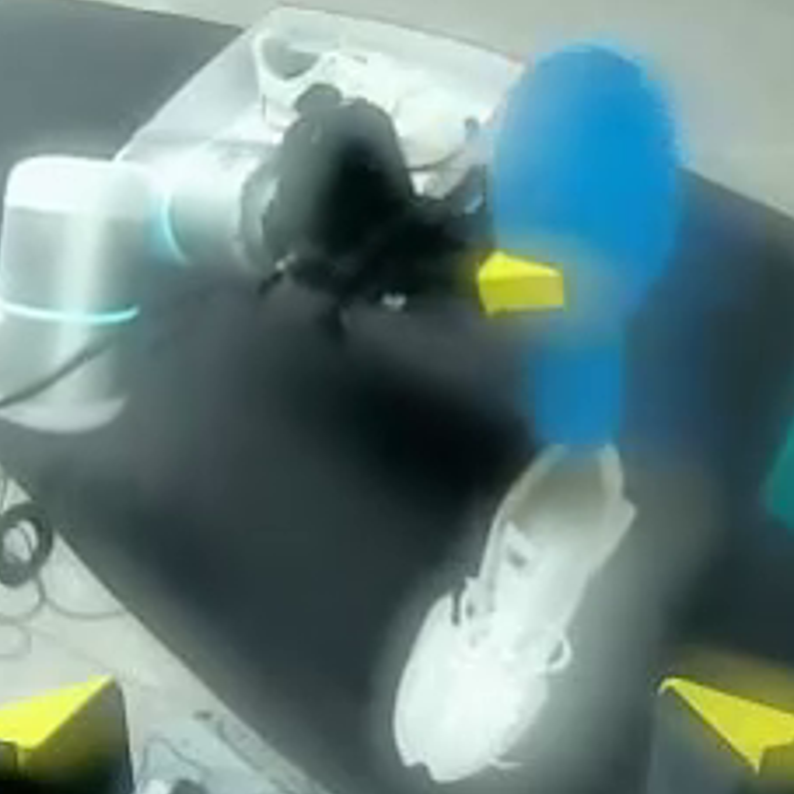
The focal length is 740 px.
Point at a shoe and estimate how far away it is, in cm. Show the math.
Location: (487, 652)
Endpoints: (462, 584), (569, 637)
Apparent size = √((569 − 462)² + (637 − 584)²) = 119 px
Actual size ≈ 8.6 cm
Distance from the camera = focal length × actual size ÷ apparent size = 740 × 8.6 ÷ 119 = 53.5 cm
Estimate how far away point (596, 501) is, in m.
0.543
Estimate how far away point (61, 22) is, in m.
1.162
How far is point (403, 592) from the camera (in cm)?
60.7
